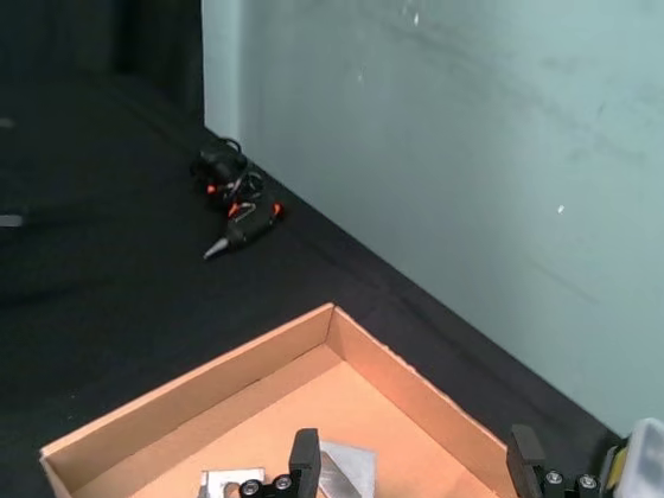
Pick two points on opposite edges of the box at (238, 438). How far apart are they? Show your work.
True size ≈ 24.3 cm
Opposite edges: (41, 452), (475, 423)
Apparent size = sqrt((475 - 41)^2 + (452 - 423)^2) = 435 px
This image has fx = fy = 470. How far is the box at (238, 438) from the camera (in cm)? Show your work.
Distance = focal length * true size / apparent size = 470 * 24.3 / 435 = 26.3 cm
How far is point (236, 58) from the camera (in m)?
0.976
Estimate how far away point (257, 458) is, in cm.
28.9
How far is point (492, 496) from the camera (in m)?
0.313
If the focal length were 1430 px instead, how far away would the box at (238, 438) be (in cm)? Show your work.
Distance = focal length * true size / apparent size = 1430 * 24.3 / 435 = 79.9 cm
